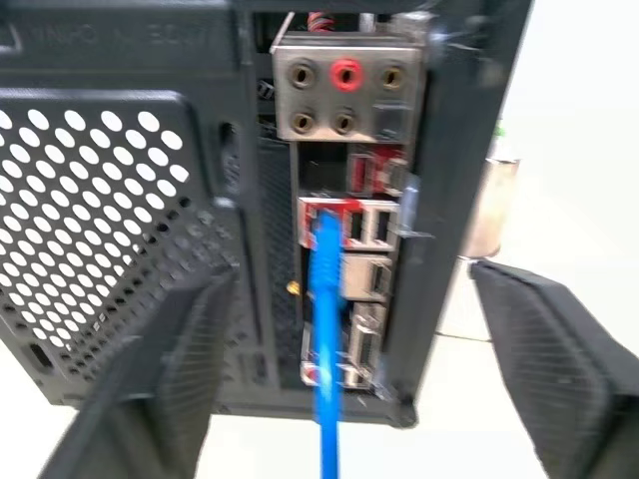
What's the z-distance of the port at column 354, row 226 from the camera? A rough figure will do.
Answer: about 13 cm
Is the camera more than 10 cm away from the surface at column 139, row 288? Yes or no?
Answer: yes
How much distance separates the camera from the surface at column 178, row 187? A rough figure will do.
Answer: about 12 cm
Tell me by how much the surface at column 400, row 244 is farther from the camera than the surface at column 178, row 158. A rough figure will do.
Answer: about 2 cm
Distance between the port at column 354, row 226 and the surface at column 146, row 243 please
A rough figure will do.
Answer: about 7 cm
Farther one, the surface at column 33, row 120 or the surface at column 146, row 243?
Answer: the surface at column 146, row 243
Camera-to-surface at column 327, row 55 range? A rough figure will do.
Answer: about 10 cm
